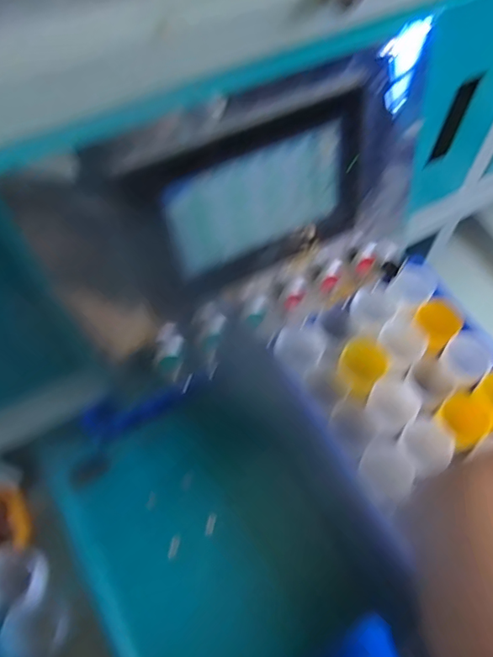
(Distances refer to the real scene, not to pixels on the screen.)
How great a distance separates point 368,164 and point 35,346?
0.34 metres

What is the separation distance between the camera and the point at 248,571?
2.131 feet

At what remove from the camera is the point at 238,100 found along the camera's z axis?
351mm

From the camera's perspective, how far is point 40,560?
637 millimetres

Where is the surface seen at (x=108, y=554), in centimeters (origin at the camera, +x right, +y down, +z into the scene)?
(-17.2, 28.3, 64.0)

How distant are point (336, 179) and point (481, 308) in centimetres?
57.2

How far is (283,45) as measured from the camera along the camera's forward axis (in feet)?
1.12

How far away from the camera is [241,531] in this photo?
0.67 metres

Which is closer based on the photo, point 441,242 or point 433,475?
point 433,475

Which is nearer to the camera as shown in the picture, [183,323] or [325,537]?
[183,323]

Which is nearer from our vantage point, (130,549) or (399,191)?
(399,191)

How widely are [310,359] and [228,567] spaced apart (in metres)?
0.29

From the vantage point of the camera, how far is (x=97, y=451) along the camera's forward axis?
0.69m

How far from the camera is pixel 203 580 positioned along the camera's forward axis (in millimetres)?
644

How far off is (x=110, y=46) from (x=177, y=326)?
9.35 inches

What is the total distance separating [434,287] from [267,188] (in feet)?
1.33

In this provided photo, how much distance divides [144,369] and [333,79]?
0.959 ft

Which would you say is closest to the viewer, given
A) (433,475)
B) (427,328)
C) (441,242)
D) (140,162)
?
(140,162)

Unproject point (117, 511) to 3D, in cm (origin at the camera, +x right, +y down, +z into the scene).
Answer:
(-16.8, 24.0, 67.0)

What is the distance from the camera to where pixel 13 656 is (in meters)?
0.58

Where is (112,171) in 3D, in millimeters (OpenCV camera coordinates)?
(-87, -102, 334)

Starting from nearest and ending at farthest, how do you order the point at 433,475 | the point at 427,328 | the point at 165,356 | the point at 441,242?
the point at 165,356 → the point at 433,475 → the point at 427,328 → the point at 441,242

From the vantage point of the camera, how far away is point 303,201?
0.44m
